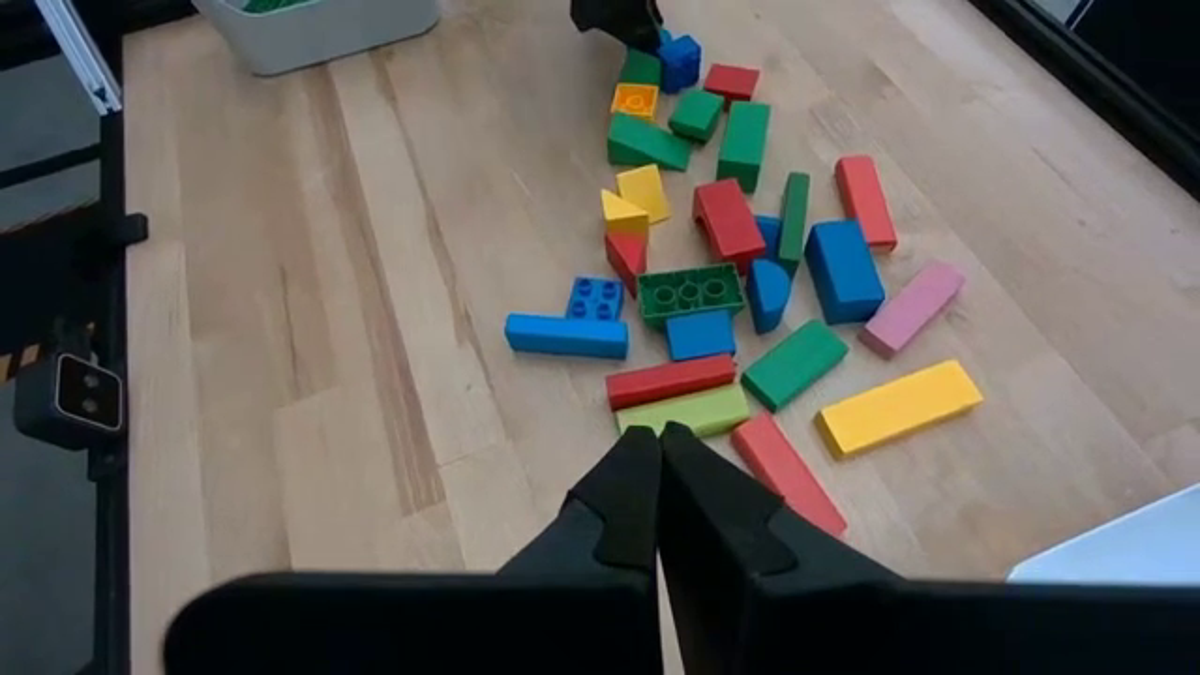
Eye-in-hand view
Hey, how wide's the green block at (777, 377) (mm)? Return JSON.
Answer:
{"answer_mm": 30}
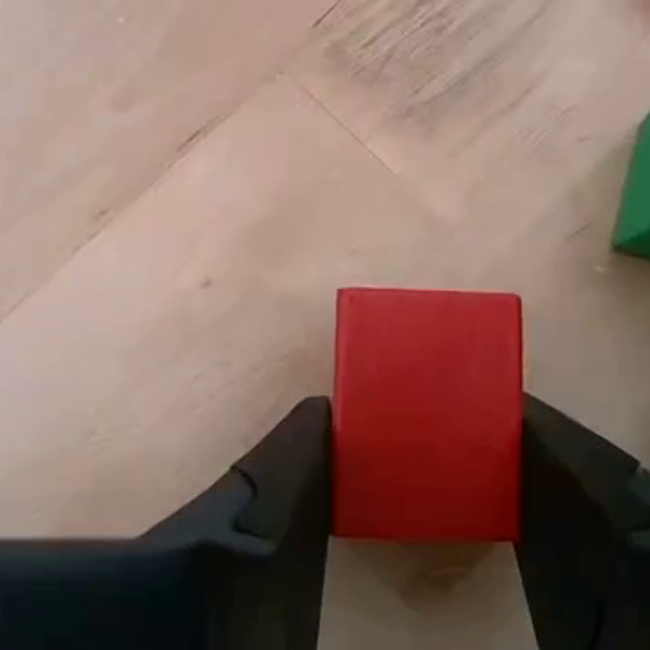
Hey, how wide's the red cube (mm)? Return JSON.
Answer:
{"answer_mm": 28}
